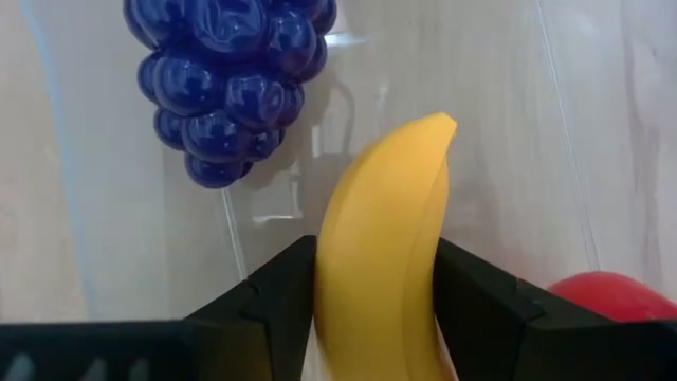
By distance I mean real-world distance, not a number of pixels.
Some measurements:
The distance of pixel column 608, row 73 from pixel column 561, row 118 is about 2.9cm.
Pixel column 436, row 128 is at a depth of 9.0cm.
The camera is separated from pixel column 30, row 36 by 9.9cm.
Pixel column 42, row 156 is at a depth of 9.9cm.
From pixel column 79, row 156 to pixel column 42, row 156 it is 1.0cm.
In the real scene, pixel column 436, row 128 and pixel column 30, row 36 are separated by 11.9cm, point to point.
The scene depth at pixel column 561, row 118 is 13.1cm.
